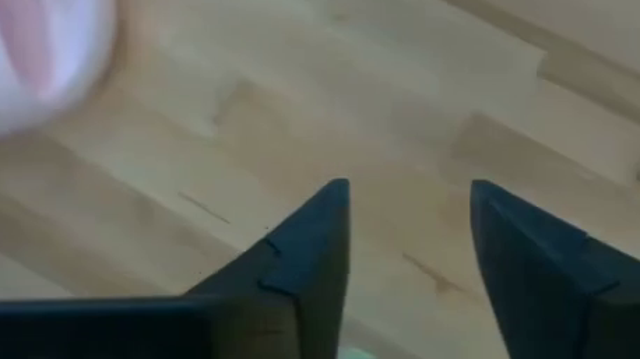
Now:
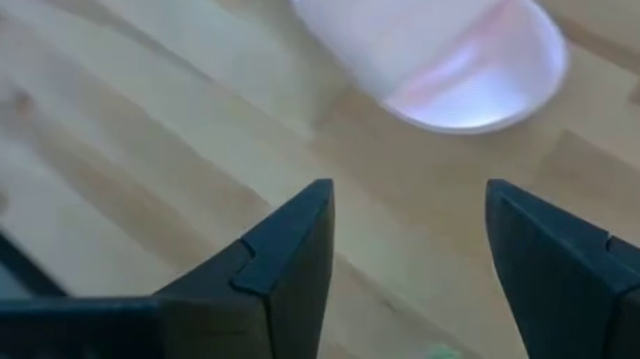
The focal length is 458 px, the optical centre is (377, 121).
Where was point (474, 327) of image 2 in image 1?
[395, 319]
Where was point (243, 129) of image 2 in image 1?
[137, 131]
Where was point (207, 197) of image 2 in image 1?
[103, 208]
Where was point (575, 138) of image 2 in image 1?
[485, 120]
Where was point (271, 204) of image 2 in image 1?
[175, 211]
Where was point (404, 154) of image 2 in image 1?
[312, 147]
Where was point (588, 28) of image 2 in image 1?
[494, 4]
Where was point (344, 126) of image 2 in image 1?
[246, 121]
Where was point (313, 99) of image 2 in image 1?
[211, 94]
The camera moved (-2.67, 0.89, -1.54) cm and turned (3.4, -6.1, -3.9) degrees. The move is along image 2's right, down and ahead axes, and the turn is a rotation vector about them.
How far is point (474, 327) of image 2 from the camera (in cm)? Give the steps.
In image 1: (395, 319)
Lens distortion: small
Corrected for the turn = (395, 319) rotated by (-3.4, 6.1, 3.9) degrees = (430, 357)
Disparity in x = 430 − 474 = -44 px
Pixels from centre = 430 − 377 = 53 px
Depth = (focal length × move right − pixels from centre × move ahead) / disparity = (458 × (-2.67) − 53 × (-1.54)) / (-44) = (-1222.86 − (-81.62)) / (-44) = -1141.24 / (-44) = 25.9 cm
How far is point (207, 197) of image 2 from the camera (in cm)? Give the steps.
In image 1: (103, 208)
Lens distortion: small
Corrected for the turn = (103, 208) rotated by (-3.4, 6.1, 3.9) degrees = (157, 214)
Disparity in x = 157 − 207 = -50 px
Pixels from centre = 157 − 377 = -220 px
Depth = (focal length × move right − pixels from centre × move ahead) / disparity = (458 × (-2.67) − (-220) × (-1.54)) / (-50) = (-1222.86 − 338.8) / (-50) = -1561.66 / (-50) = 31.2 cm
